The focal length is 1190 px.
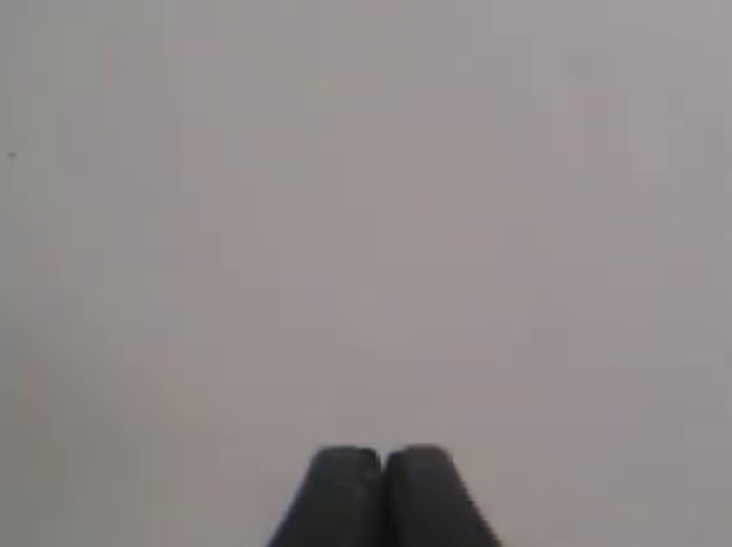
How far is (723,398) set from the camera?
579mm

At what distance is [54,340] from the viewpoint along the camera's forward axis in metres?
0.550

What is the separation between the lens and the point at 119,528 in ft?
1.870

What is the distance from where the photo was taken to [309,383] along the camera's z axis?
0.562 m

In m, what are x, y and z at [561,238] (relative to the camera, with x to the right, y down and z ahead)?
(0.091, -0.017, 0.557)

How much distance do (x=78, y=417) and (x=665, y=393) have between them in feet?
0.906

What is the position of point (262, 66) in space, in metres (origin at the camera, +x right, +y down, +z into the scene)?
(-0.047, -0.094, 0.535)

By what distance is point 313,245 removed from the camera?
21.66 inches

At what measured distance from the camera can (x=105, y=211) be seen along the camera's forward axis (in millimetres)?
541

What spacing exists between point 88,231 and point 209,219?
55 mm

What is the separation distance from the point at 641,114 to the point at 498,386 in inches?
5.65

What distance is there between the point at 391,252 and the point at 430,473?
1.455 ft

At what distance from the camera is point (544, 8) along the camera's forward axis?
1.762 ft

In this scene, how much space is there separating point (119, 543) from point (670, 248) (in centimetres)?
29.3

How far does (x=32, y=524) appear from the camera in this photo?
56.7 centimetres

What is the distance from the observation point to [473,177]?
549mm

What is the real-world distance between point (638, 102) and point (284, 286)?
0.184 m

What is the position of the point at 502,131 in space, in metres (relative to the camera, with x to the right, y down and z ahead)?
(0.063, -0.065, 0.546)
